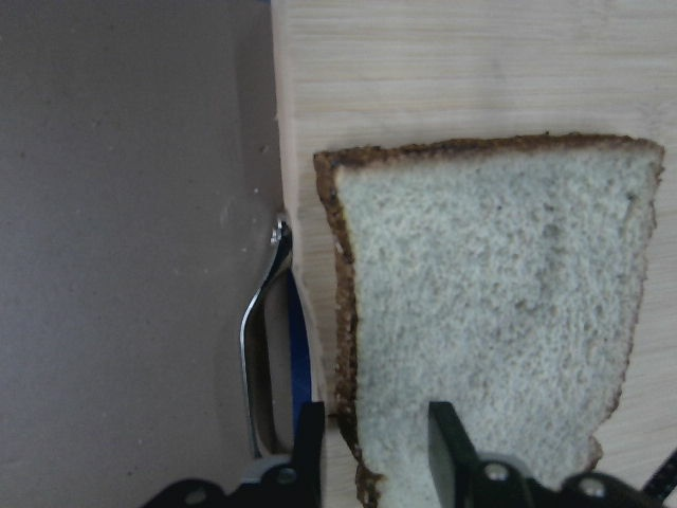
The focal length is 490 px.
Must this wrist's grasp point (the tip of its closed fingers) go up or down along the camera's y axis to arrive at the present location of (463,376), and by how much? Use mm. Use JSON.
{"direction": "up", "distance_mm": 20}

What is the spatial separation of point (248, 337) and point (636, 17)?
15.8cm

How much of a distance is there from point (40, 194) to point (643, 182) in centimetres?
17.7

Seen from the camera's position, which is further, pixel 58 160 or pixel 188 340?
pixel 188 340

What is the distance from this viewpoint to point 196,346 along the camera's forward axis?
0.158 metres

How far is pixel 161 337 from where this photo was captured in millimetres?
154

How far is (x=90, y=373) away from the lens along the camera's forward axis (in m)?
0.152

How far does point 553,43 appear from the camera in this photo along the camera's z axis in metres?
0.147

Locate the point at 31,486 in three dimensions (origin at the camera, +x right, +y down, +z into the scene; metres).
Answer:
(-0.099, 0.075, 0.156)

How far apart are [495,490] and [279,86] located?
11.4 cm

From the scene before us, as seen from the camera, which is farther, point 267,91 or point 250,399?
point 250,399

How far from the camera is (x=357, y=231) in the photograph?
128 millimetres

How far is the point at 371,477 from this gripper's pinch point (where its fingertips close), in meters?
0.014

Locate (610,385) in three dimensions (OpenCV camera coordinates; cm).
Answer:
(9.5, 4.6, 17.2)

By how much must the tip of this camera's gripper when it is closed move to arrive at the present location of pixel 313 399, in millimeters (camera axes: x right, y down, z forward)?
(-21, -7, 10)

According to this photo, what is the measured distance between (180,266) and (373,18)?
0.296 feet

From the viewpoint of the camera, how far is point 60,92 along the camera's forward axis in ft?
0.425

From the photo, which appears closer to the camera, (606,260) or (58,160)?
(58,160)

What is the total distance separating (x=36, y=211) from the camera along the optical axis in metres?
0.136

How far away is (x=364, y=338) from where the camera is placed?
13.8cm

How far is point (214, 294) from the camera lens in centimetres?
15.5

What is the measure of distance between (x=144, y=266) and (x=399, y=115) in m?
0.087

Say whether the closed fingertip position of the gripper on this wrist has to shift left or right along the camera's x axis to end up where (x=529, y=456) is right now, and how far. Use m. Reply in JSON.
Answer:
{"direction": "right", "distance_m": 0.054}

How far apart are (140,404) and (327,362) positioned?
0.205 feet

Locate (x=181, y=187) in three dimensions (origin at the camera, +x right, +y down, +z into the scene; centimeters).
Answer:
(-4.6, -1.9, 14.4)
